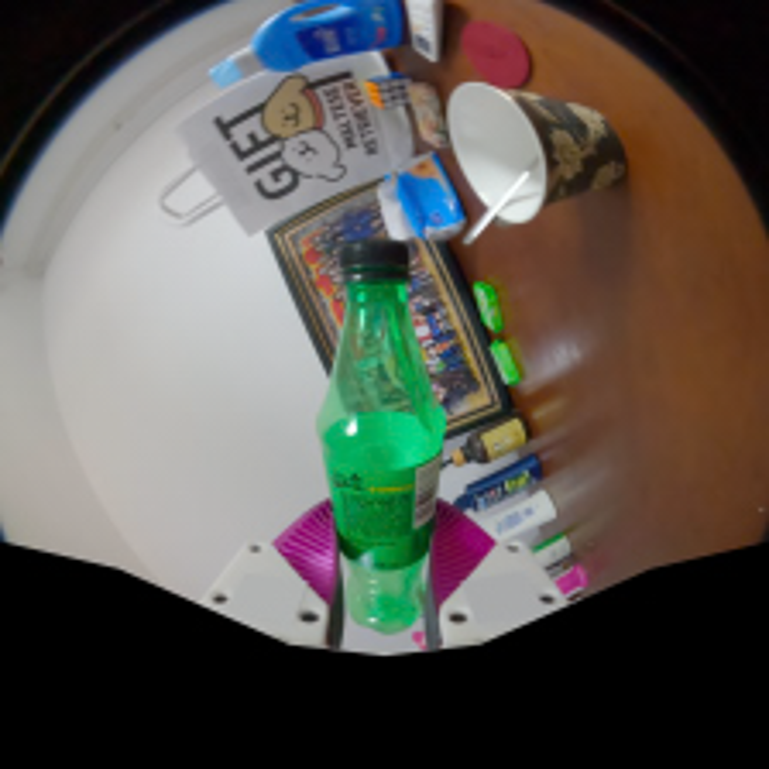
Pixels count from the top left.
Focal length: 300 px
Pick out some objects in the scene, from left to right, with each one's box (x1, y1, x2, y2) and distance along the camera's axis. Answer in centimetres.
framed group photo: [268, 182, 512, 436]; 61.2 cm
small dark bottle: [443, 412, 529, 467]; 57.0 cm
white marker: [470, 491, 556, 542]; 55.8 cm
green wrapped candy: [474, 282, 505, 333]; 46.8 cm
green wrapped candy: [491, 340, 522, 384]; 52.1 cm

